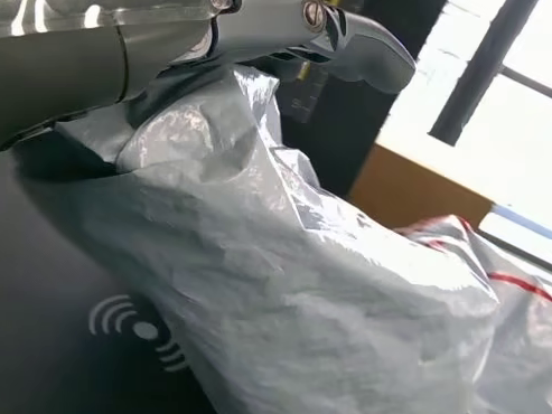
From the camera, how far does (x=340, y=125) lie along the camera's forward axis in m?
0.347

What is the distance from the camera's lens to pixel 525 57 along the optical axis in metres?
2.193

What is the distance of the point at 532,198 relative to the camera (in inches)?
94.95

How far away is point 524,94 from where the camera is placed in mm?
2249

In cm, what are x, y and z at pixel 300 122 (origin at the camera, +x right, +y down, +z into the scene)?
(1.8, -6.2, 35.4)

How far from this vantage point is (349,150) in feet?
1.151

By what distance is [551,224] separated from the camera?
95.81 inches

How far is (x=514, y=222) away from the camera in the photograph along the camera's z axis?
8.062 ft

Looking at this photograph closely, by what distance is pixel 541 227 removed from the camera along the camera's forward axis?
2.444 m

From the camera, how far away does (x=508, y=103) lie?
7.464ft
